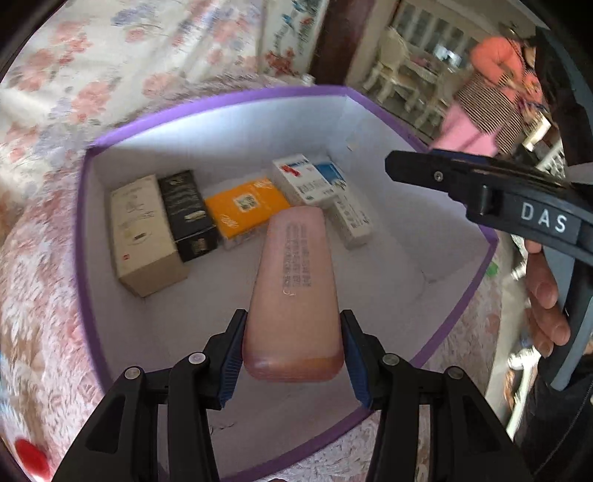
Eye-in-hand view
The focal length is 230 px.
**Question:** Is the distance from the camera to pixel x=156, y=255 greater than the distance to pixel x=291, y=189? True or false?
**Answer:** False.

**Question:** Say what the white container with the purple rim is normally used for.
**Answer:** It is normally used for holding and storing small items.

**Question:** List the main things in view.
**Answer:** Gripper, pink bottle-like object, small boxes, purple-rimmed bin, floral fabric, person

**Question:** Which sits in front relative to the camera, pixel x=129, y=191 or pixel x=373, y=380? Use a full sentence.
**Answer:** Of pixel x=129, y=191 and pixel x=373, y=380, the shallower in depth is pixel x=373, y=380.

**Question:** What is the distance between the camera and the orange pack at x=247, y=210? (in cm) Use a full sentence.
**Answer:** The orange pack at x=247, y=210 sits 21.0 centimetres from the camera.

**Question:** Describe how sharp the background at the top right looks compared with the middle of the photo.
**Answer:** The background at the top right looks blurrier than the middle of the photo.

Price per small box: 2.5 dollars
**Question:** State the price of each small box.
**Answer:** Each small box costs 2.5 dollars.

